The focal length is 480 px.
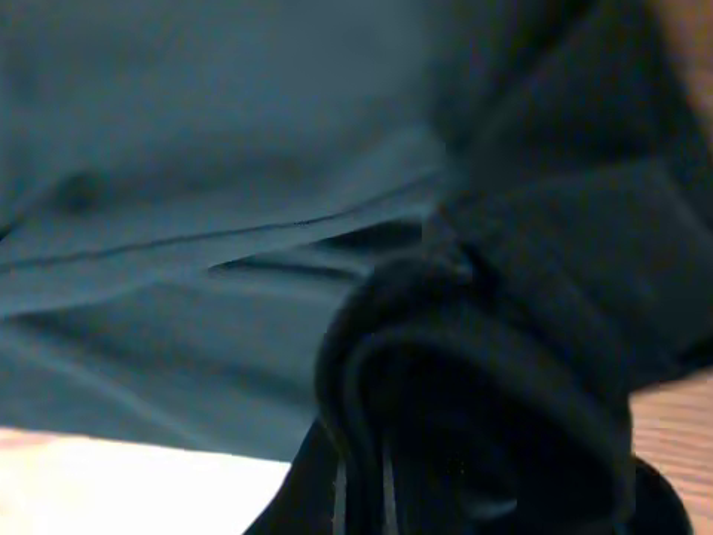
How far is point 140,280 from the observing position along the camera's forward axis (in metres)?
0.210

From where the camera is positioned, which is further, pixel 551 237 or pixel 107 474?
pixel 107 474

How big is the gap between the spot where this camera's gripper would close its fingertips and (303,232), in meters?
0.106

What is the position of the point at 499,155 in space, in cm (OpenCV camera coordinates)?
(5.0, -3.9, 16.4)

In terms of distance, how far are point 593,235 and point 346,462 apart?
0.128 meters

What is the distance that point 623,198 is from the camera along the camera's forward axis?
15.7cm

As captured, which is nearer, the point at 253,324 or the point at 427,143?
the point at 427,143

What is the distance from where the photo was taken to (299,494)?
0.200ft

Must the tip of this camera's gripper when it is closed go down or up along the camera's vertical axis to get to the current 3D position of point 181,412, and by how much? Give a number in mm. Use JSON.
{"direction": "down", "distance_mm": 34}

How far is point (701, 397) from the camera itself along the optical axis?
0.574ft

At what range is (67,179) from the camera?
20.4 centimetres

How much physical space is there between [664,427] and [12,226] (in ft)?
0.932

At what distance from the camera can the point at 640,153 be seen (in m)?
0.152

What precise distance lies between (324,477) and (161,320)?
174 millimetres

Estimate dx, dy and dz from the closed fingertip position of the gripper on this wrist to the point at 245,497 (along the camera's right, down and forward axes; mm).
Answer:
(-58, 81, 148)

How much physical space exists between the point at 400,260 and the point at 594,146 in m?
0.076

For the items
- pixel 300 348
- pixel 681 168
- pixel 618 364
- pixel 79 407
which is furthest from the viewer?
pixel 79 407

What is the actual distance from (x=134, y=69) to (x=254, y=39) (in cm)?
5.0

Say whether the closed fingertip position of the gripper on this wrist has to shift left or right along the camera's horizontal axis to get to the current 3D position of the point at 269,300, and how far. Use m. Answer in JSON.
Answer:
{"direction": "left", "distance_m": 0.038}

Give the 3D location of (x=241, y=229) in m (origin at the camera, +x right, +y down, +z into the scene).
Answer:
(-0.045, -0.015, 0.192)

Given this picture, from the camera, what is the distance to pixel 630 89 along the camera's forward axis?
148mm

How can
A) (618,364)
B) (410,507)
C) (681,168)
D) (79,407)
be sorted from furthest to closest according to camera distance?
(79,407)
(618,364)
(681,168)
(410,507)

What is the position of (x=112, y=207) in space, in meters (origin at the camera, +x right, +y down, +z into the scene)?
(-0.101, -0.025, 0.202)

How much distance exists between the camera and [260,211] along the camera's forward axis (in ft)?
0.618

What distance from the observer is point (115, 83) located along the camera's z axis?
0.614ft

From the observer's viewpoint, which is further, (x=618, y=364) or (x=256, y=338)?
(x=256, y=338)

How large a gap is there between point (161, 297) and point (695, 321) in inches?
8.30
